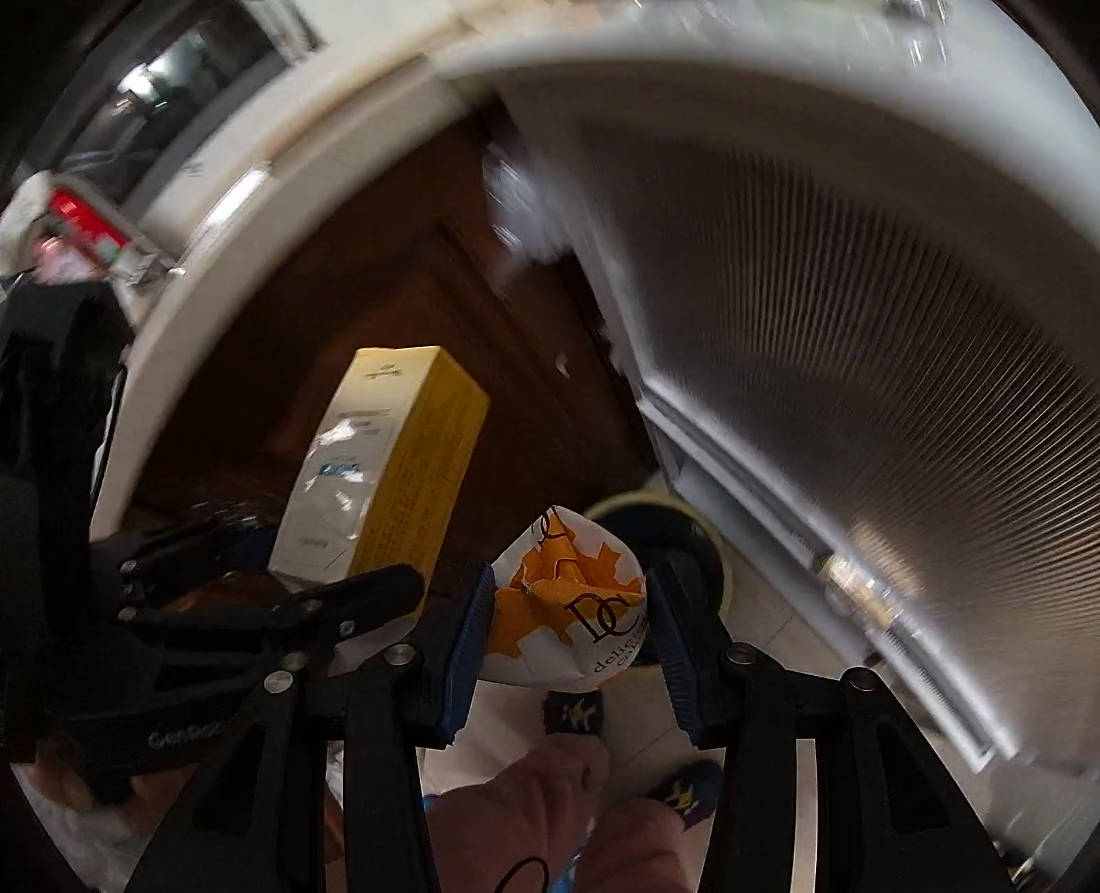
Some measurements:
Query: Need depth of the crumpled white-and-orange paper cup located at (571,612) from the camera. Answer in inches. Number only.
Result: 3.9
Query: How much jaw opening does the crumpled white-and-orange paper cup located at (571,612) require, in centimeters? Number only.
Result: 3.9
